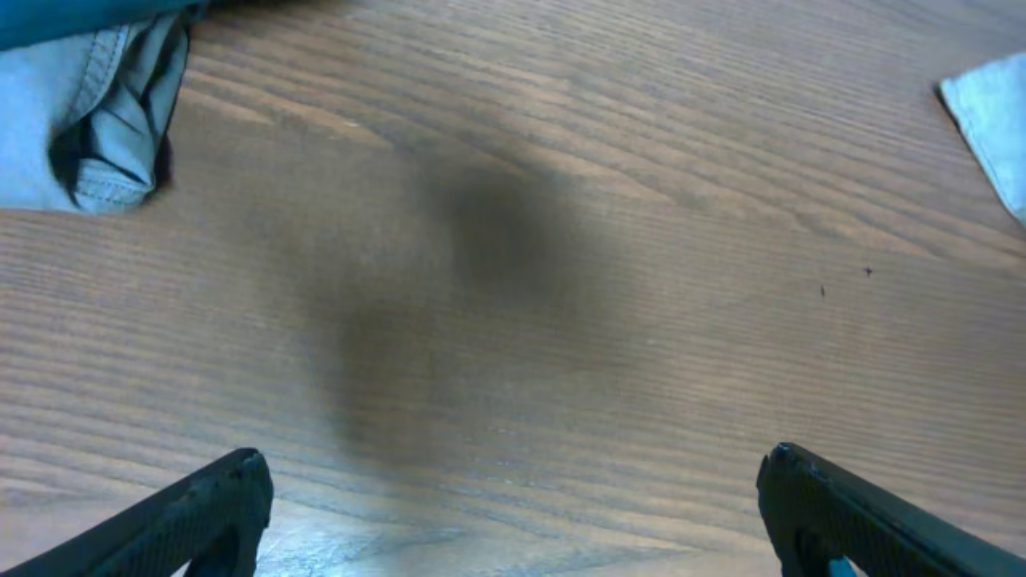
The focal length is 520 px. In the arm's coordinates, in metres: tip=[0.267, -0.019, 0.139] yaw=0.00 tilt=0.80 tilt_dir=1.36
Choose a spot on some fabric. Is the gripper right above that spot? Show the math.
Fabric: at (90, 82)
Where the gripper would land: (442, 467)
Gap right in the image ≈ -0.156 m
Gap up in the image ≈ 0.147 m
Image right, in the arm's axes = (cos(yaw), sin(yaw)) = (cos(0.00), sin(0.00)) = (1.000, 0.000)
Image up, in the arm's axes = (-sin(yaw), cos(yaw)) = (0.000, 1.000)
Move = gap right · image right + gap up · image up = -0.156 · (1.000, 0.000) + 0.147 · (0.000, 1.000) = (-0.156, 0.147) m
New position = tip + move = (0.267, -0.019) + (-0.156, 0.147) = (0.111, 0.128) m
Length of the move = √((-0.156)² + 0.147²) = 0.214 m
Lined up (within 0.02 m)? 0.214 ≥ 0.02, so no
